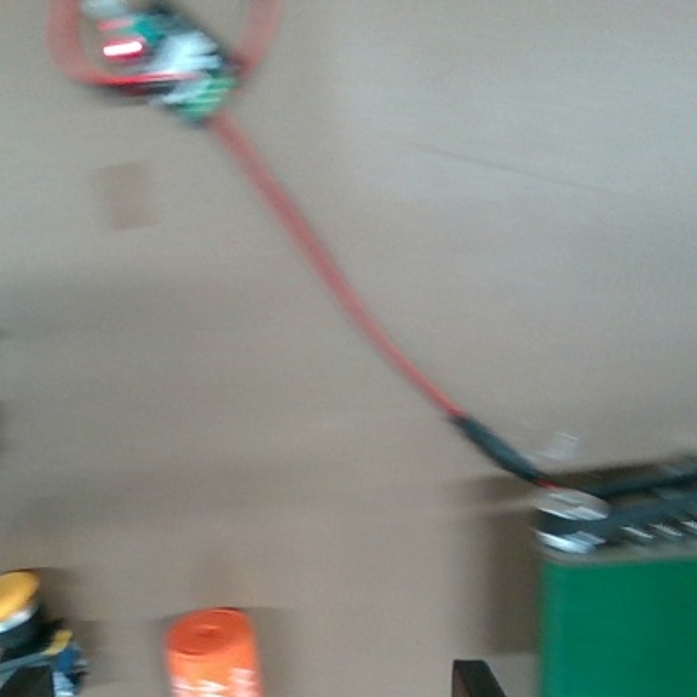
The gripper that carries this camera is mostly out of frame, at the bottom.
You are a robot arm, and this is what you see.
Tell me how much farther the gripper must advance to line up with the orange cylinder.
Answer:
It's 7.2 inches.
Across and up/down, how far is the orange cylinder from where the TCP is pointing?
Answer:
Adjust 1.4 inches to the left and 3.8 inches down.
